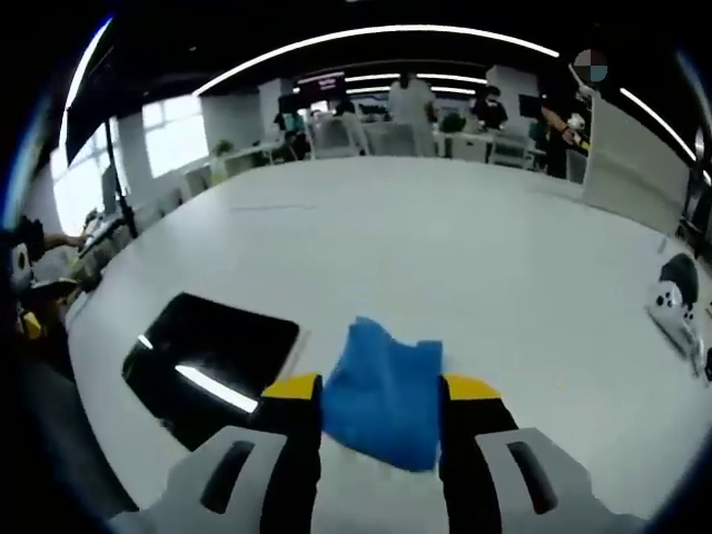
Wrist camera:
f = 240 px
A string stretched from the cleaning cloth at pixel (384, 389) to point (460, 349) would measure 8.0 cm.
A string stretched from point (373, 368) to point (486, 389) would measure 9.2 cm.
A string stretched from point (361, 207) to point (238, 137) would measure 610.6 cm.
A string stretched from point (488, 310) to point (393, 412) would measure 14.6 cm.
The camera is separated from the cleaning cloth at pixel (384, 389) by 14.5 cm.
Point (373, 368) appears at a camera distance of 15.8 cm.
